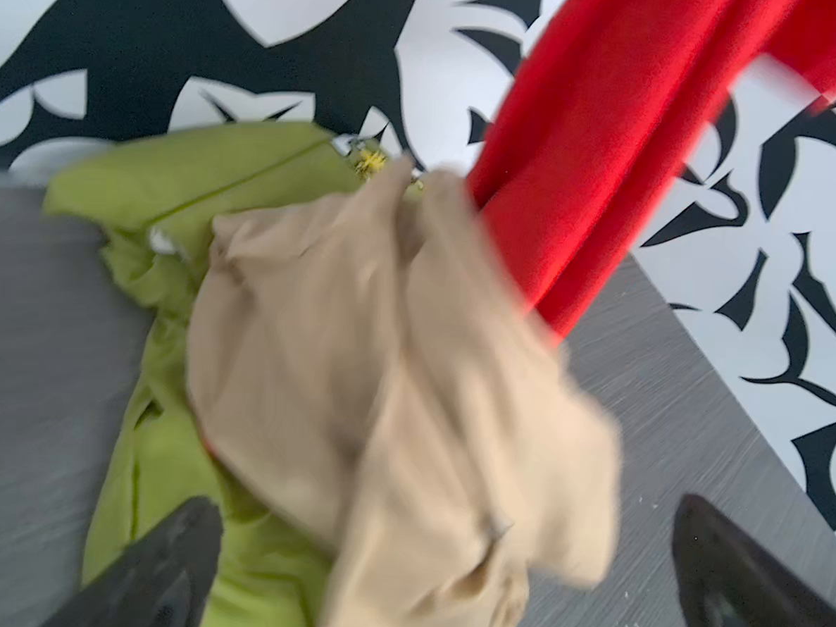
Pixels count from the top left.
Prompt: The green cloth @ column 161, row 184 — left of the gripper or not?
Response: Yes.

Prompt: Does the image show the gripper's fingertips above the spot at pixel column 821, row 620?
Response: Yes.

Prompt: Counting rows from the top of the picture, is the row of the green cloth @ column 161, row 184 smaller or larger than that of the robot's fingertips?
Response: Smaller.

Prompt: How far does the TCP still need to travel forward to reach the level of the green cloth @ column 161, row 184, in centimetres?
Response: Approx. 25.2 centimetres.

